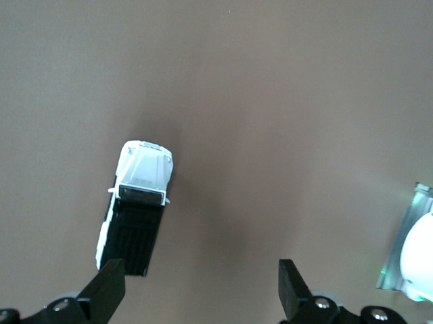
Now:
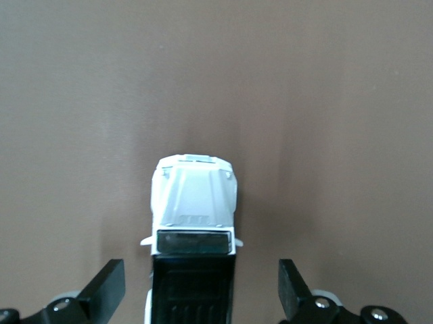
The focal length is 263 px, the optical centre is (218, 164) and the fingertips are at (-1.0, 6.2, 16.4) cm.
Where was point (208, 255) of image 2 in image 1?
[148, 203]
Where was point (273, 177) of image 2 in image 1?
[197, 166]
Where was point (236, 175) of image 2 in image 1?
[173, 160]
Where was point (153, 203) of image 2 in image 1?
[118, 168]
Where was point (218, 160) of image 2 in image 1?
[164, 149]
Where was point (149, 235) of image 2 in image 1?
[113, 187]
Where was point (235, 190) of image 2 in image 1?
[171, 169]
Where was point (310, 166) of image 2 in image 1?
[222, 163]
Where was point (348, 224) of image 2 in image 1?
[238, 203]
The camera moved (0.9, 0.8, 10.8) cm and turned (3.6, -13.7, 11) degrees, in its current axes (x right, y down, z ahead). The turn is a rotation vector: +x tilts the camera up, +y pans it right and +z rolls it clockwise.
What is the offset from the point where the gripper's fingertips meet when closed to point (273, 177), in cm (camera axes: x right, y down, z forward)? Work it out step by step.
In image 1: (197, 166)
Lens distortion: small, but the parallax is too slight for a reliable depth
Estimated depth ≈ 19.1 cm
Right of the camera = (x − centre x) × depth / focal length = (273 − 218) × 19.1 / 263 = 4.0 cm
Down from the camera = (y − centre y) × depth / focal length = (177 − 164) × 19.1 / 263 = 0.9 cm
From the fingertips = (right, down, depth) − fingertips = (4.0, 0.9, 19.1) − (-1.0, 6.2, 16.4) = (5.0, -5.3, 2.7) cm
Would closing now pinch that exact spot? no
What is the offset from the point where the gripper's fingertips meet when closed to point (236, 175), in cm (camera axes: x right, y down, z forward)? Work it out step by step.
In image 1: (173, 160)
Lens distortion: small
Without the rotation = (173, 160) rotated by (-3.6, 13.7, -11) degrees = (238, 179)
Shift in y = 179 − 175 = 4 px, too small to triangulate
Estimated depth ≈ 18.7 cm
Right of the camera = (x − centre x) × depth / focal length = (236 − 218) × 18.7 / 263 = 1.3 cm
Down from the camera = (y − centre y) × depth / focal length = (175 − 164) × 18.7 / 263 = 0.8 cm
From the fingertips = (right, down, depth) − fingertips = (1.3, 0.8, 18.7) − (-1.0, 6.2, 16.4) = (2.3, -5.4, 2.3) cm
Would closing now pinch that exact spot? no
